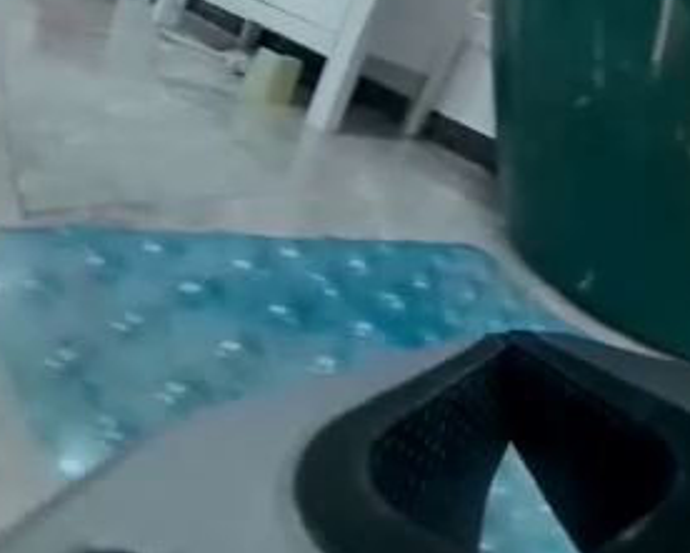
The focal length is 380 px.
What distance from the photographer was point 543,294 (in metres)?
0.465

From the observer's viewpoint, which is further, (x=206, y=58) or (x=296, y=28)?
(x=206, y=58)

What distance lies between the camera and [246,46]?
4.740ft

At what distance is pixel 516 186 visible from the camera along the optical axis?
1.551 ft

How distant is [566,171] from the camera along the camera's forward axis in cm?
37.5

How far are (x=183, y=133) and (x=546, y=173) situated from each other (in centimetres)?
50.3

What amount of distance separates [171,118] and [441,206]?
1.491ft

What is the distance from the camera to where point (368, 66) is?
1.123 m

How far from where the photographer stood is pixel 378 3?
627mm

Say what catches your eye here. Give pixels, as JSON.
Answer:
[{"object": "mat", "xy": [183, 296]}]

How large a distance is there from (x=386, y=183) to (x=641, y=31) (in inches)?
18.35

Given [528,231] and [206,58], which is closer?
[528,231]

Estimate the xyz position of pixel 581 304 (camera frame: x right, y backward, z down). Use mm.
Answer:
(297, -439, 53)

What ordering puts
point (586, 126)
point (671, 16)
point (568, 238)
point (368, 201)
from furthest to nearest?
point (368, 201), point (568, 238), point (586, 126), point (671, 16)

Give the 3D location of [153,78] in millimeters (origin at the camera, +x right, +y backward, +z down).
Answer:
(-390, -678, -339)

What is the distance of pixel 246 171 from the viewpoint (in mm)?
509

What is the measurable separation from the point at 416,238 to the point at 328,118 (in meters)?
0.407

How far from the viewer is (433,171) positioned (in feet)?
2.639
